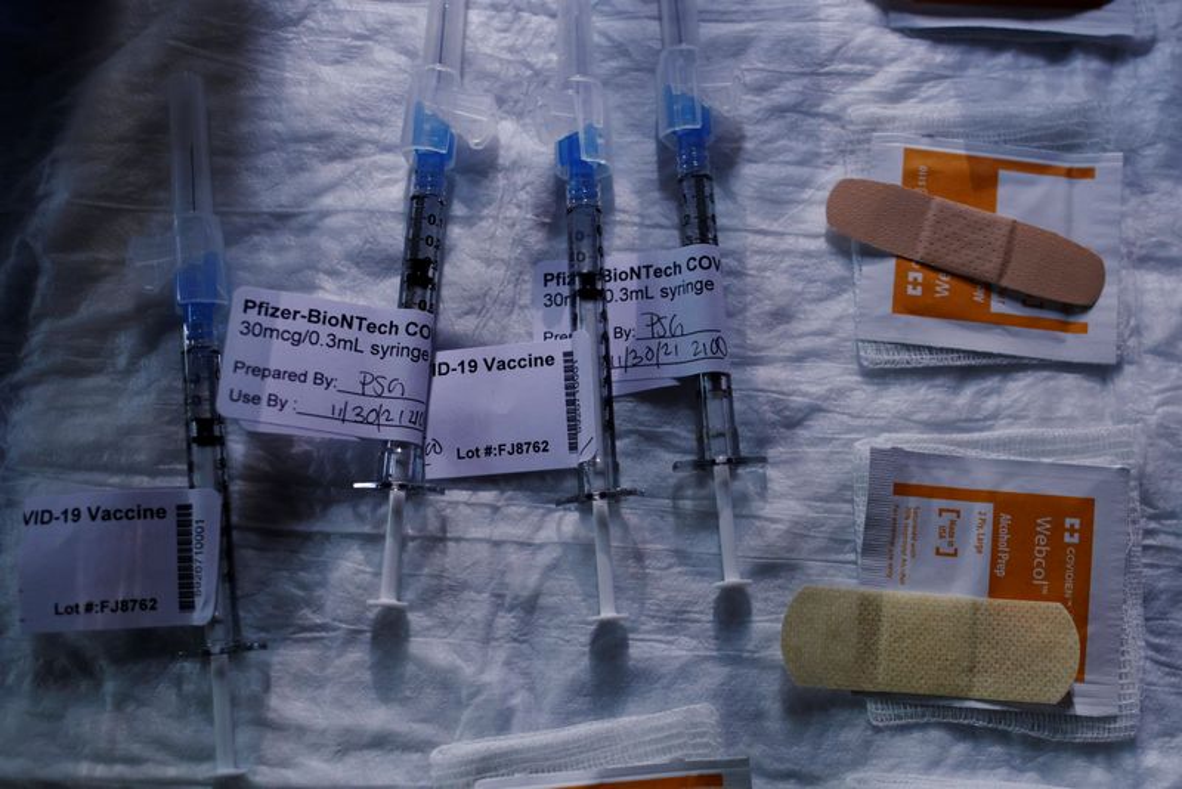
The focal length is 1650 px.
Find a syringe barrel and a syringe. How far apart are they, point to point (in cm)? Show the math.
Syringe barrel: at (418, 285), depth ≈ 42.7 cm
Syringe: at (204, 370), depth ≈ 41.6 cm
Difference in the image plane ≈ 5.7 cm
Depth difference = 42.7 − 41.6 = 1.1 cm
Distance = √(difference in the image plane² + depth difference²) = √(5.7² + 1.1²) = 5.8 cm
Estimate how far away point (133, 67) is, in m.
0.45
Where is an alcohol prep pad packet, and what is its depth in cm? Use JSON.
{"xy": [1015, 556], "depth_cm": 41.3}
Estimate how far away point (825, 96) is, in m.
0.45
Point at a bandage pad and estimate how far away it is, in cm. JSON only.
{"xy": [931, 646], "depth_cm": 40.7}
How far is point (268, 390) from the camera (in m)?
0.41
